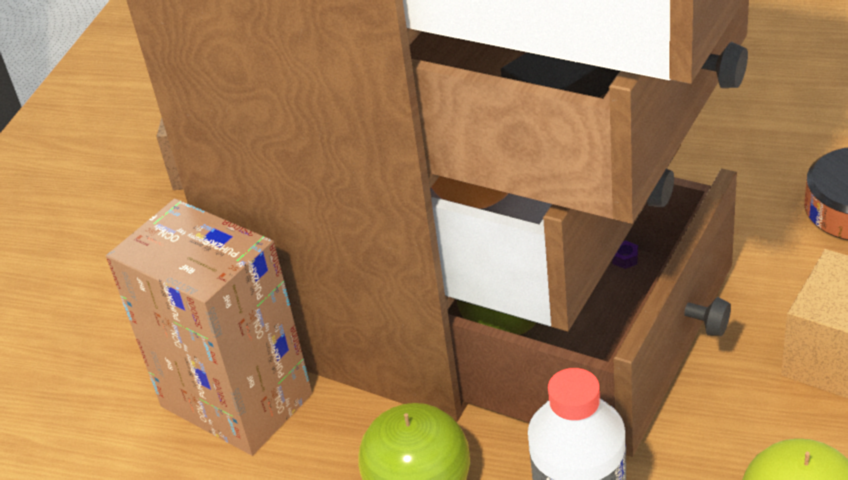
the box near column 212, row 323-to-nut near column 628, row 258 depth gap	16.7cm.
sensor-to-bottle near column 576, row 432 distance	79.5cm.
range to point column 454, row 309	103.0cm.
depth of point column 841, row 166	106.6cm.
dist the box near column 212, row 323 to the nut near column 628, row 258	34.2cm.
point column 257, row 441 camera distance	95.5cm.
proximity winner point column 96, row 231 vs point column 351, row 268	Point column 351, row 268.
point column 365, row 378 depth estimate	98.0cm.
